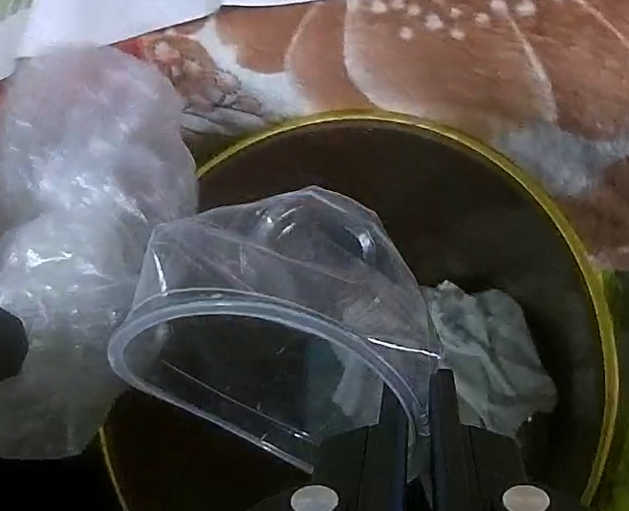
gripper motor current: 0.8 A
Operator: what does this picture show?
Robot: a gripper holding a crumpled clear plastic container over a dark round bin with a yellowish rim.
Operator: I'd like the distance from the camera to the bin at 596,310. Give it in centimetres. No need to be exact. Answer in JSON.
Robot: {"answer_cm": 20}
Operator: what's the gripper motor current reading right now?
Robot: 0.8 A
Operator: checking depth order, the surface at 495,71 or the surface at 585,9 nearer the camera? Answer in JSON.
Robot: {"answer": "surface at 585,9"}
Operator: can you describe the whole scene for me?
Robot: a black gripper is holding a crushed clear plastic container by its rim over a dark round bin with a yellowish edge. there's some crumpled pale material inside the bin, and a bunched-up clear plastic bag sits off to the left. behind it all is a soft-looking fabric with a brown and white pattern.
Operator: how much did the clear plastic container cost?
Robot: can't tell from the photo
